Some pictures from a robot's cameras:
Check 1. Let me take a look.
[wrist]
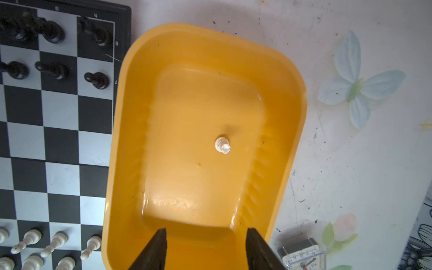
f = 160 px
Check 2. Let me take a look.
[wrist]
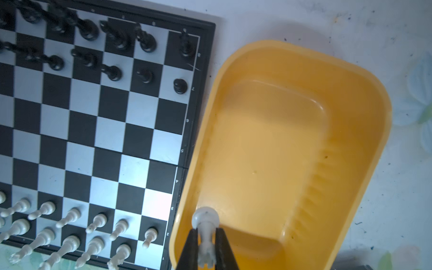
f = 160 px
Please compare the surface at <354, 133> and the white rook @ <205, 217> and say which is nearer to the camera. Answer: The white rook @ <205, 217>.
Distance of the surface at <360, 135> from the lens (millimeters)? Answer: ~172 mm.
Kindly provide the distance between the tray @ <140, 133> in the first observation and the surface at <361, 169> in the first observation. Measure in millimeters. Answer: ~307 mm.
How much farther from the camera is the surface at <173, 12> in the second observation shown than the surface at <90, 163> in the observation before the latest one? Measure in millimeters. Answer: 30 mm.
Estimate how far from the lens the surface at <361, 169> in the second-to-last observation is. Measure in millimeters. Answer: ~243 mm.
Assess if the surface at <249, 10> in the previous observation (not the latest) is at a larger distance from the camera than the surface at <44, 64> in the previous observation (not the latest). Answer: Yes.
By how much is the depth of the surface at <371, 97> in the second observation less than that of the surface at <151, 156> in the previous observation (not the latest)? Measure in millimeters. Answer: 39 mm.
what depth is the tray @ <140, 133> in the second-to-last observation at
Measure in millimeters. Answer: ~173 mm.
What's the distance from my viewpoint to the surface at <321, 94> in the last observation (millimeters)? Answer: ~196 mm.
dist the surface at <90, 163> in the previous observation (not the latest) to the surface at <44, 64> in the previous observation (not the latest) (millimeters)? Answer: ~97 mm.
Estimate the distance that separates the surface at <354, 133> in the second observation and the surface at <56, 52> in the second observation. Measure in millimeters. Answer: ~346 mm.
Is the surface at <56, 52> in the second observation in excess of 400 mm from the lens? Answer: No.
